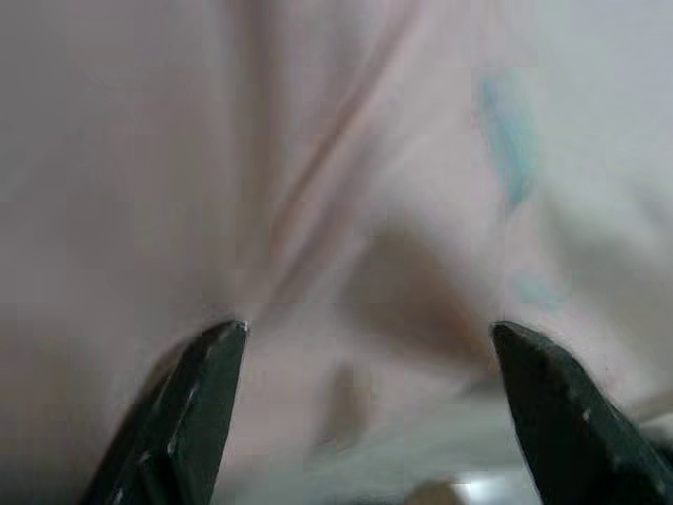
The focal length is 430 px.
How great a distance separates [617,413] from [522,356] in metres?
0.025

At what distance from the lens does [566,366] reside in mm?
83

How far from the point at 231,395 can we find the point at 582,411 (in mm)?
71

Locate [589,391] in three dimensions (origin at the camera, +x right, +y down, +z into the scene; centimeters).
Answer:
(4.6, 2.6, 7.7)

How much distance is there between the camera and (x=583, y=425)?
72 millimetres

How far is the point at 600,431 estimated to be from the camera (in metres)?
0.069

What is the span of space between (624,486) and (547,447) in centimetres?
1.8

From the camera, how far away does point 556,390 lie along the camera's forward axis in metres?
0.080

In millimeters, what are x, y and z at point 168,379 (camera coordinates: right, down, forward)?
(-31, 23, 78)

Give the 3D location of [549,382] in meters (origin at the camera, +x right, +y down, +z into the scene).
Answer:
(0.041, 0.026, 0.083)

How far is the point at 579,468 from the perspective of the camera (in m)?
0.072

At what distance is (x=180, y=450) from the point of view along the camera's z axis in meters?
0.068

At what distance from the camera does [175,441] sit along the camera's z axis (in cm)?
6.7

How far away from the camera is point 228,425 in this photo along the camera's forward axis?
9.6 cm

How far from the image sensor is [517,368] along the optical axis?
0.319 feet
